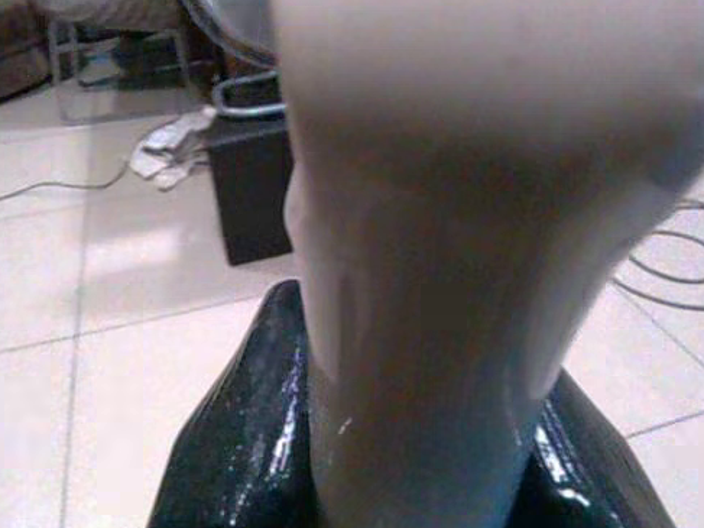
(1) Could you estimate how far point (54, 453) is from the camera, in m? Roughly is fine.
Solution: about 0.86 meters
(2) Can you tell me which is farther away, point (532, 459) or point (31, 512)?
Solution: point (31, 512)
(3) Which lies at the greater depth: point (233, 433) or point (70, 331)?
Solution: point (70, 331)
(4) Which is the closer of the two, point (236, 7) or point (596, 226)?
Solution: point (596, 226)
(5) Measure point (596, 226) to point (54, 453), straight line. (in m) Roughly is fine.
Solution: about 0.97 meters
